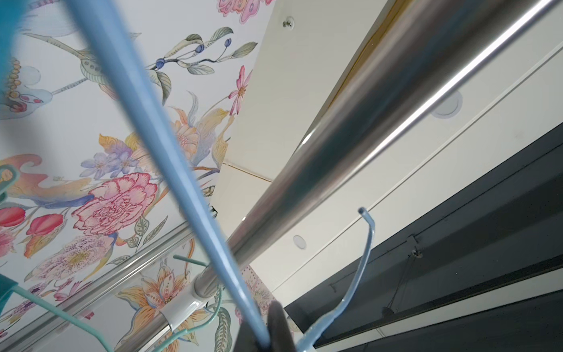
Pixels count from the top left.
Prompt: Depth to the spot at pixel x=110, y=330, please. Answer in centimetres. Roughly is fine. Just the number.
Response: 59

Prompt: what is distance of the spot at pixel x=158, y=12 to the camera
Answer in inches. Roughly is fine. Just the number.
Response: 11

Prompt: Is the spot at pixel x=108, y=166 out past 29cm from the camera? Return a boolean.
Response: True

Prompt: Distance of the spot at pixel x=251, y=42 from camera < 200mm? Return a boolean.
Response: False

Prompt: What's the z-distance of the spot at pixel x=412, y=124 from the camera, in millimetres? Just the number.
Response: 77

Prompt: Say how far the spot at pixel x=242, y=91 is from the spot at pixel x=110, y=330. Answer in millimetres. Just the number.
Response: 568

